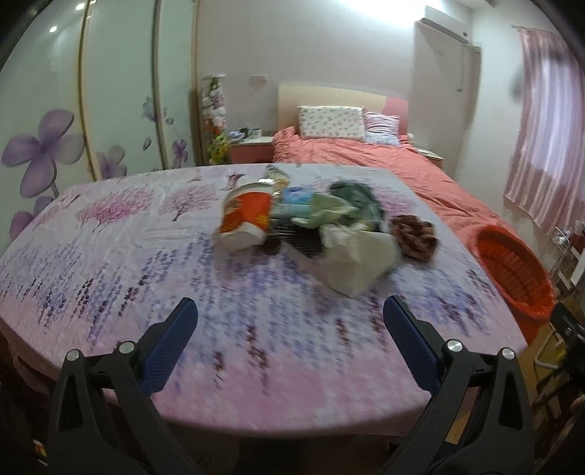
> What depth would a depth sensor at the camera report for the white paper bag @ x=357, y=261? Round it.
0.2 metres
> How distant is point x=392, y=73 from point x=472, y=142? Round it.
1.4 metres
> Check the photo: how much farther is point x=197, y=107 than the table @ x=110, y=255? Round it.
1.6 metres
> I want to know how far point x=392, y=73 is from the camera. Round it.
1.8 metres
